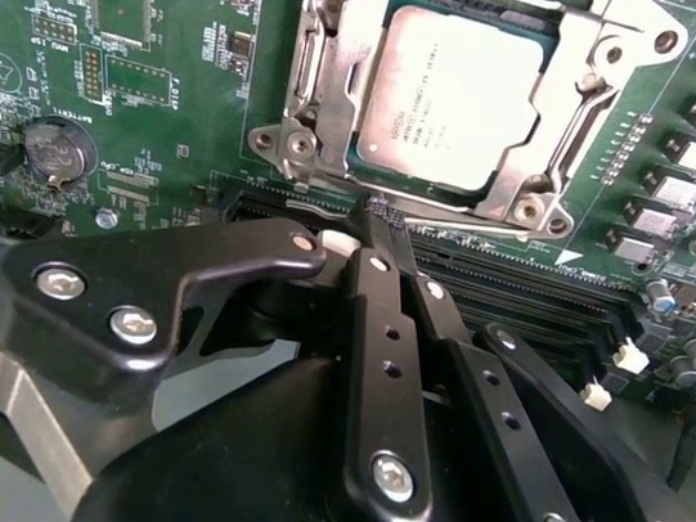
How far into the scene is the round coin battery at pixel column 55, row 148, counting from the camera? About 0.160 m.
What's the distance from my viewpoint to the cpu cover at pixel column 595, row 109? About 0.133 m.
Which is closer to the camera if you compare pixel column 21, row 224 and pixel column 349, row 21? Pixel column 349, row 21.
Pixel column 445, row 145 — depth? About 0.140 m.
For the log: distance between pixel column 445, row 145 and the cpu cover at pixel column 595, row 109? About 0.039 m.
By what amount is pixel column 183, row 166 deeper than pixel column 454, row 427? About 0.074 m.
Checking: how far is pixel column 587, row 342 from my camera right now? About 0.180 m.
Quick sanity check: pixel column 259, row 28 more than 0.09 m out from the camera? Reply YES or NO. YES.
